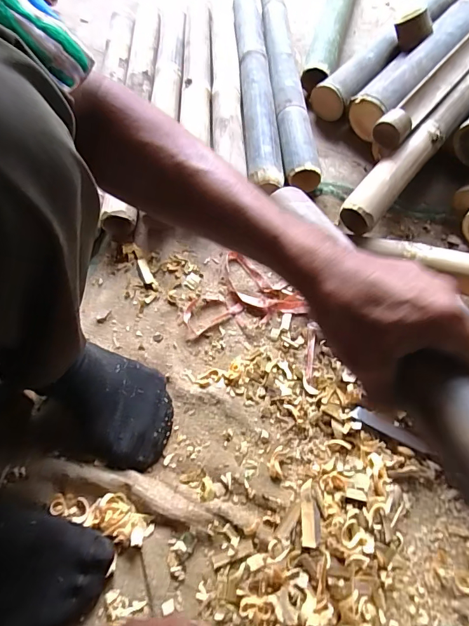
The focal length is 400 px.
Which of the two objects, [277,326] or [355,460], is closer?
[355,460]

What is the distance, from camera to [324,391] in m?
0.540

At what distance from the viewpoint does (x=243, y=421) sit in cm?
54.4

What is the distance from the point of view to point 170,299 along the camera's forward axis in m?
0.627

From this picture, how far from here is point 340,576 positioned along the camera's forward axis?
0.450 meters

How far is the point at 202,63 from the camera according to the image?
31.41 inches

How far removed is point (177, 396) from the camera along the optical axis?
1.859 ft

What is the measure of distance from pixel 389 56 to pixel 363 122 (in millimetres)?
272

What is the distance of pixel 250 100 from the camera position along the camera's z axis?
0.734 meters

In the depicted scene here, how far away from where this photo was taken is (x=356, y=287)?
0.834 ft

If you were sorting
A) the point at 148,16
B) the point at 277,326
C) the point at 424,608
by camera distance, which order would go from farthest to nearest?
the point at 148,16, the point at 277,326, the point at 424,608

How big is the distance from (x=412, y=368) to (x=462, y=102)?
22.40 inches

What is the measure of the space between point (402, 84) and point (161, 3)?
2.360 ft

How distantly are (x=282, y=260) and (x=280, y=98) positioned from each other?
59.7 centimetres

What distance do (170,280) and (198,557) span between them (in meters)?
0.359

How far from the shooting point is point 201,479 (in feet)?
1.712

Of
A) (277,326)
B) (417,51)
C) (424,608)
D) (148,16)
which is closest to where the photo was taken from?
(424,608)

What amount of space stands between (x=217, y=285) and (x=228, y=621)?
39.9 centimetres

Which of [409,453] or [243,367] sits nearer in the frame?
[409,453]

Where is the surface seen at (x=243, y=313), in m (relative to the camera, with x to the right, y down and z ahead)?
(0.016, -0.003, 0.605)

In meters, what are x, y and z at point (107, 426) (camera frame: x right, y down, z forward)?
(-0.151, 0.133, 0.526)

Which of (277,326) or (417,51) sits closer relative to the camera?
(277,326)

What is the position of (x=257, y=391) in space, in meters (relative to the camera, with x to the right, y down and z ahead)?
(0.034, 0.102, 0.553)
